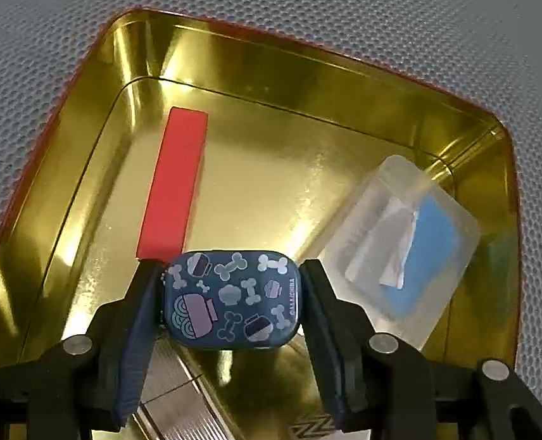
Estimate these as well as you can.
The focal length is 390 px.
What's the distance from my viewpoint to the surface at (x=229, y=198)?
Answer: 180 mm
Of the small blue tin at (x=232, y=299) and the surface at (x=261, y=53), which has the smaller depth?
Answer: the small blue tin at (x=232, y=299)
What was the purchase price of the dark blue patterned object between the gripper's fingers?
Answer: The price cannot be determined from the photo.
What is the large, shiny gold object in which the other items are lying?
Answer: It is an open container that appears to be a metal tin.
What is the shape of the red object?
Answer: The red object is a long, narrow rectangle.
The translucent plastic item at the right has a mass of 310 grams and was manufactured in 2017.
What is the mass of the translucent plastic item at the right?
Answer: The translucent plastic item has a mass of 310 grams.
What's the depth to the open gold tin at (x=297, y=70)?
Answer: 175 mm
